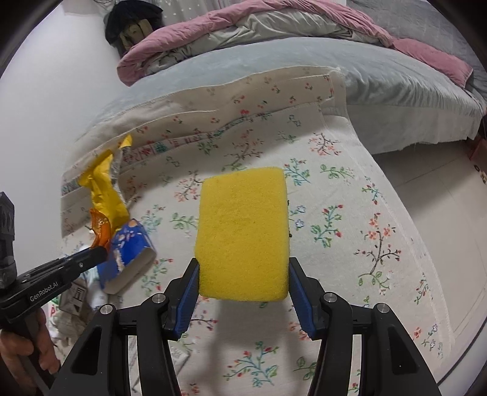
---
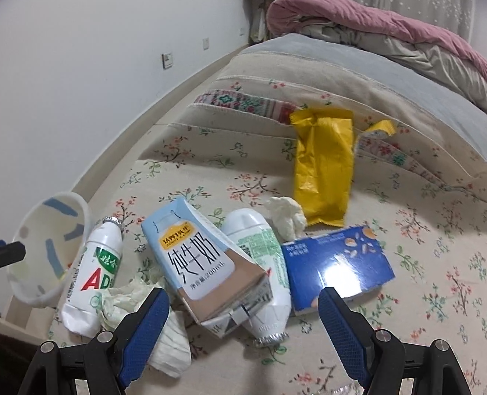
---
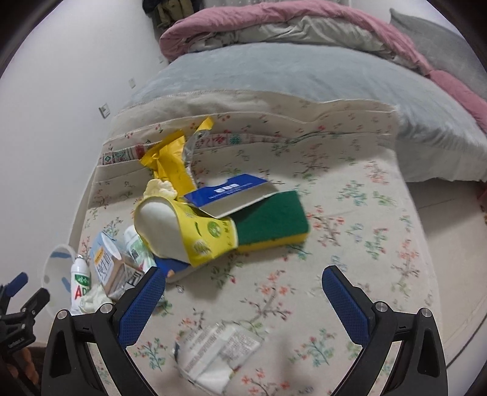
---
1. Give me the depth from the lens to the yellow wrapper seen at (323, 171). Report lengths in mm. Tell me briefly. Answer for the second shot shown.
Looks like 209 millimetres.
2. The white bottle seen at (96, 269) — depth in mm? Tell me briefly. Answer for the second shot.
Depth: 155 millimetres.
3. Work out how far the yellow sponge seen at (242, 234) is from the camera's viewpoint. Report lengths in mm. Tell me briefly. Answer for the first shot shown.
About 109 millimetres from the camera.
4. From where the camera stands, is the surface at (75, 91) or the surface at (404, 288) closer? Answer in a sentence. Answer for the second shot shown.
I'd say the surface at (404, 288).
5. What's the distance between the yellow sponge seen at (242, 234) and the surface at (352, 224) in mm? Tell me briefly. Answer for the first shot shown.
131 millimetres
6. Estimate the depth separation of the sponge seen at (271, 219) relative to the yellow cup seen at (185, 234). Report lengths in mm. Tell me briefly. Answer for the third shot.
Approximately 57 millimetres.
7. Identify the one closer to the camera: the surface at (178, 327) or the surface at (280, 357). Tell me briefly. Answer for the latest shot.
The surface at (280, 357).
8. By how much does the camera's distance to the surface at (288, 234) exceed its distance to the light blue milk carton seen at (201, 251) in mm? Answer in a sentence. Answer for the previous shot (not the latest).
It's 55 millimetres deeper.
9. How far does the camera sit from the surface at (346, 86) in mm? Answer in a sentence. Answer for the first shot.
It's about 223 millimetres away.
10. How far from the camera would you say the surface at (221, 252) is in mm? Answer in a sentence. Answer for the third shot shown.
I'd estimate 172 millimetres.
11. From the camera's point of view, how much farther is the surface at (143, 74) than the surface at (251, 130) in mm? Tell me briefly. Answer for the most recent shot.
Just about 925 millimetres.
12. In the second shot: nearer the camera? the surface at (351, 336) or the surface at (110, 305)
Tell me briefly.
The surface at (351, 336).
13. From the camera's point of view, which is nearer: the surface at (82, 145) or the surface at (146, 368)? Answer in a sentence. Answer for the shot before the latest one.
The surface at (146, 368) is closer.
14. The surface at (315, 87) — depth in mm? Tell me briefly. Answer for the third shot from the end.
Roughly 219 millimetres from the viewpoint.
